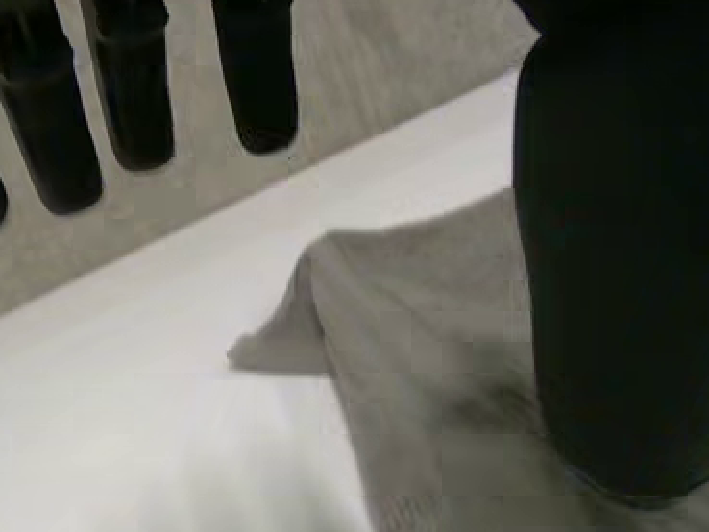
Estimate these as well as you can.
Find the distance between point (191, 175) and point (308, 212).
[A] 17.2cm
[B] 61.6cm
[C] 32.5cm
[A]
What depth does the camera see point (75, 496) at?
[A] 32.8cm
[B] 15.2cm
[A]
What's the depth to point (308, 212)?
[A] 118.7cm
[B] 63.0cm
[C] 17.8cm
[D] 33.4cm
[B]
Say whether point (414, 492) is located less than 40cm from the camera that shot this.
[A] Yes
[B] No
[A]
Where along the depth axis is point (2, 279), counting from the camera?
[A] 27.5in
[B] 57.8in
[A]
